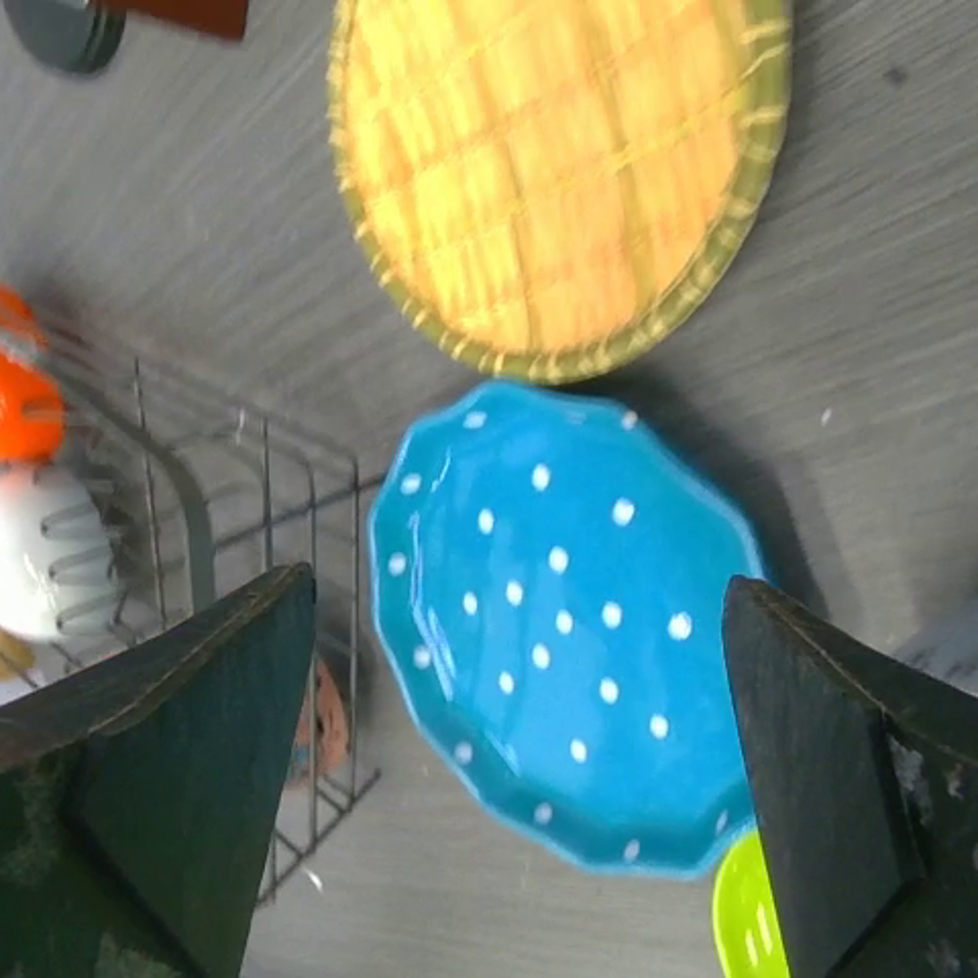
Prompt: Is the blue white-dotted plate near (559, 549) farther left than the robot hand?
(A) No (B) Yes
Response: A

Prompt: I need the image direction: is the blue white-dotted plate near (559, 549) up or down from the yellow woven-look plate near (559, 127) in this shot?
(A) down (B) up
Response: A

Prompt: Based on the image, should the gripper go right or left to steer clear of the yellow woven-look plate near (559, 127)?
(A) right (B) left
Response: B

